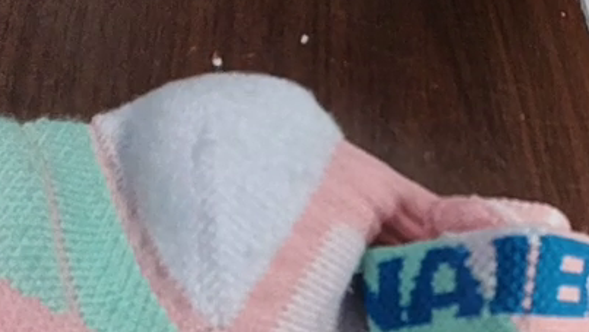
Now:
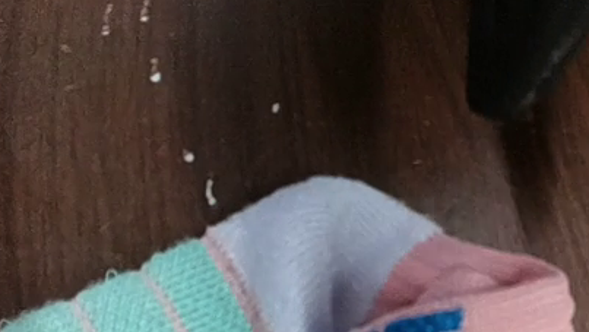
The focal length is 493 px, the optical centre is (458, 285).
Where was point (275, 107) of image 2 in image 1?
[304, 39]
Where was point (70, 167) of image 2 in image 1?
[96, 44]
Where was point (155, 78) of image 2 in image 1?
out of view
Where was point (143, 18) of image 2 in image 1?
out of view
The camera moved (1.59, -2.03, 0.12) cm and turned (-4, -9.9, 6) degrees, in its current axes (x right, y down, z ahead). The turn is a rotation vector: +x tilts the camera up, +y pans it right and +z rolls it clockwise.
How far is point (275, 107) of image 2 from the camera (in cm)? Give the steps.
Match in image 1: (304, 39)
Lens distortion: too large to triangulate
Estimated depth ~ 9.6 cm
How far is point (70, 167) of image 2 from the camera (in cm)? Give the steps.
Match in image 1: (96, 44)
Lens distortion: too large to triangulate
Estimated depth ~ 7.4 cm
